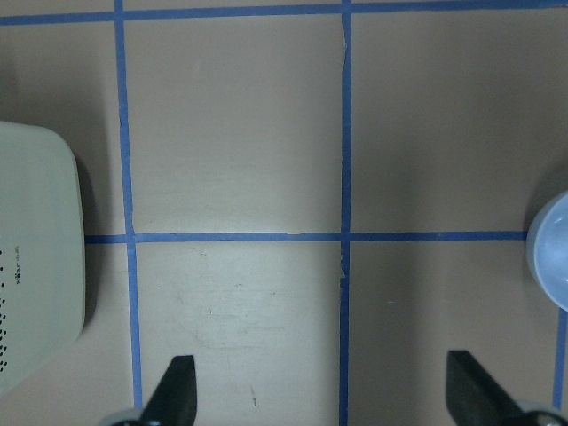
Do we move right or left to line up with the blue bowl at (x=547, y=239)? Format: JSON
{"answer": "right"}

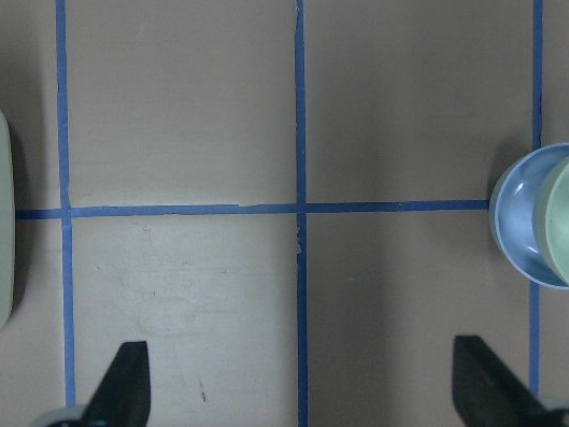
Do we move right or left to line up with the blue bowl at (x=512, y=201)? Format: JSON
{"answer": "right"}

